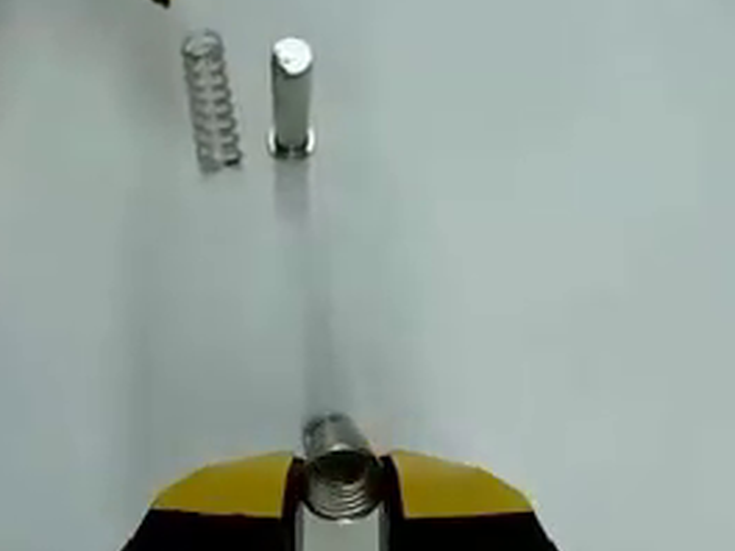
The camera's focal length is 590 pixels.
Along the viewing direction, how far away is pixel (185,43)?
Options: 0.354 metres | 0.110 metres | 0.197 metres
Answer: 0.197 metres
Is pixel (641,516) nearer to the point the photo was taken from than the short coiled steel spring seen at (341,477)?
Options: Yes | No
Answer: No
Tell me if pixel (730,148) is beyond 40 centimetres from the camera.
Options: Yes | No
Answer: No
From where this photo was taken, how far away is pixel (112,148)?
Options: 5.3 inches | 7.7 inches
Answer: 7.7 inches
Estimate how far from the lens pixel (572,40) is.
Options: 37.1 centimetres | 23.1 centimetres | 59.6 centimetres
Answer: 23.1 centimetres
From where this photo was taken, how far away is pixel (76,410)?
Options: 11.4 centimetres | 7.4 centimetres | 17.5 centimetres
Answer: 17.5 centimetres
